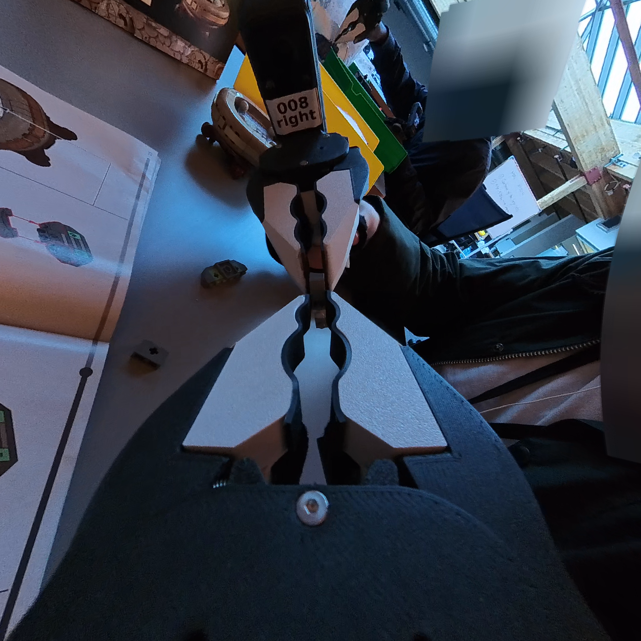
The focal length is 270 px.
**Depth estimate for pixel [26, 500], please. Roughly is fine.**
4 inches.

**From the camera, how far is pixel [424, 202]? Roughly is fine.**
40 inches.

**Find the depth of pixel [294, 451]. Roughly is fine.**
8 inches.

